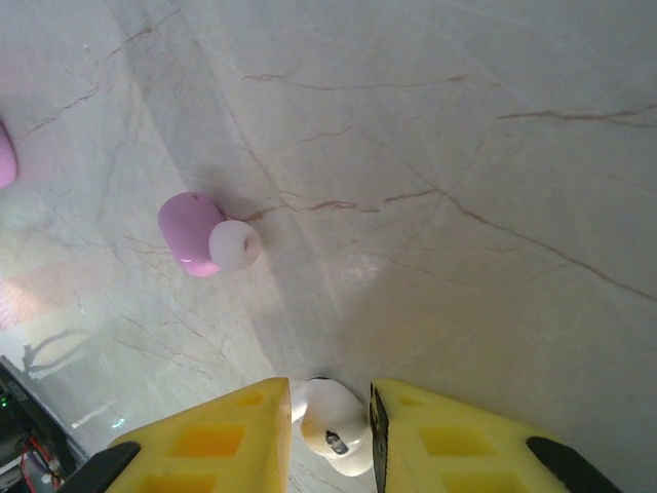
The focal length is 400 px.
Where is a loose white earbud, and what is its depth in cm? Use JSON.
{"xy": [337, 437], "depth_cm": 9.0}
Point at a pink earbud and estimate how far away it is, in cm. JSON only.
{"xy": [191, 232], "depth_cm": 9.6}
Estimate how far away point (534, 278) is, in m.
0.062
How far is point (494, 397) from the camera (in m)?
0.074
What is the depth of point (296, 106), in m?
0.079
